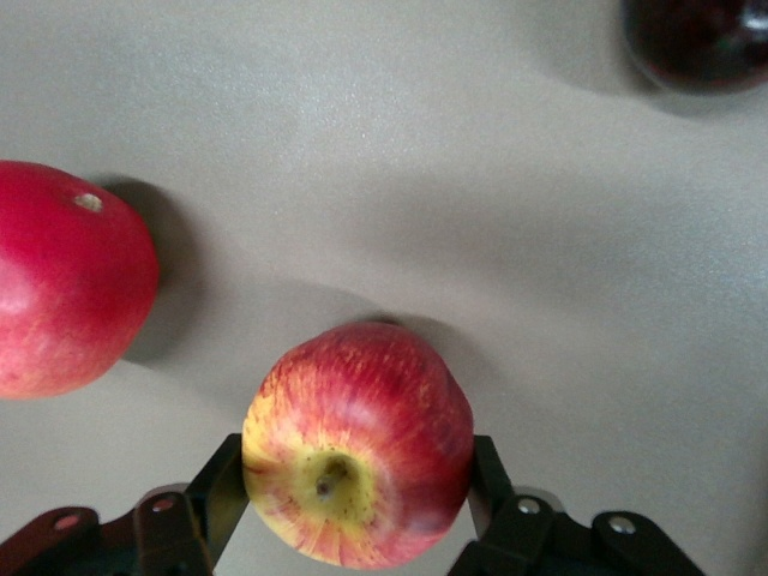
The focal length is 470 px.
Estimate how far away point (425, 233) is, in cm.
17.5
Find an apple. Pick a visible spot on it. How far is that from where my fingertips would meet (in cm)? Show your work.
Where the fingertips would meet: at (358, 468), depth ≈ 16.4 cm
Apple: at (358, 441), depth ≈ 12.7 cm
Ahead = object depth − fingertip depth = 12.7 − 16.4 = -3.7 cm
Right of the fingertips ≈ 0.2 cm
Down from the fingertips ≈ -2.2 cm
Distance = √(ahead² + right² + down²) = √((-3.7)² + 0.2² + (-2.2)²) = 4.3 cm
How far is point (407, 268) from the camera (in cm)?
17.9
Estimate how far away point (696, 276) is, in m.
0.166
